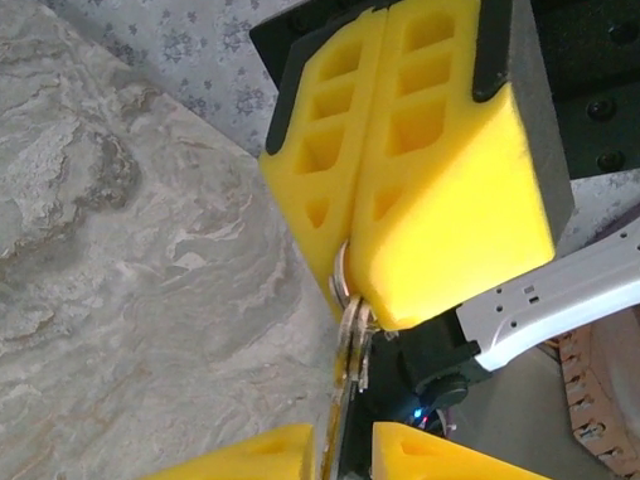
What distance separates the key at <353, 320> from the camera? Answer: The scene depth at the key at <353, 320> is 7.7 cm.
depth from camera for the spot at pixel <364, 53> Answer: The scene depth at the spot at pixel <364, 53> is 10.0 cm.
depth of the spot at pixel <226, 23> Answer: The range from the camera to the spot at pixel <226, 23> is 65.0 cm.
